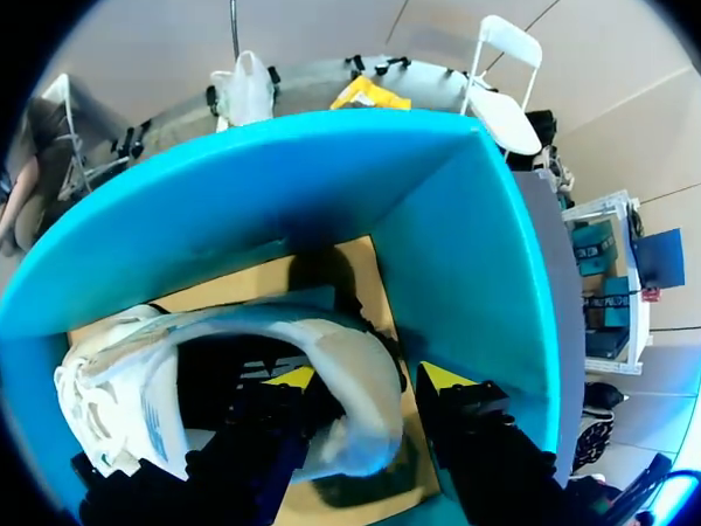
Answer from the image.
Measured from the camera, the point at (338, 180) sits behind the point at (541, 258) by 23 mm.
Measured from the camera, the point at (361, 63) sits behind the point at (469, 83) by 352 mm.
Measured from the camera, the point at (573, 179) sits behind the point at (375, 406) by 889 mm.
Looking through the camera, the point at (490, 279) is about 78 mm away.
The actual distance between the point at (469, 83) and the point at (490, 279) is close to 1078 mm.
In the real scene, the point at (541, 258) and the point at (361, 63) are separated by 1536 mm, point to point.
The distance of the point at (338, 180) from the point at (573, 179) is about 1646 mm.
